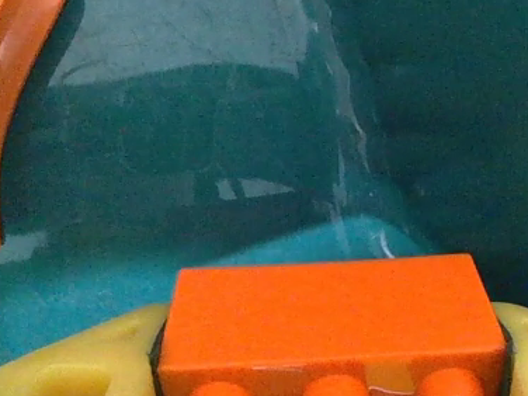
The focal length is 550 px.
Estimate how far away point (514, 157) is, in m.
0.090
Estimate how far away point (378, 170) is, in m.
0.131
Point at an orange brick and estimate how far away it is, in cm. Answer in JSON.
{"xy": [330, 325], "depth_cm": 7.8}
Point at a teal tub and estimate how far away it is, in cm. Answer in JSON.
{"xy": [471, 51], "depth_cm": 9.2}
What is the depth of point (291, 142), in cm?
12.9
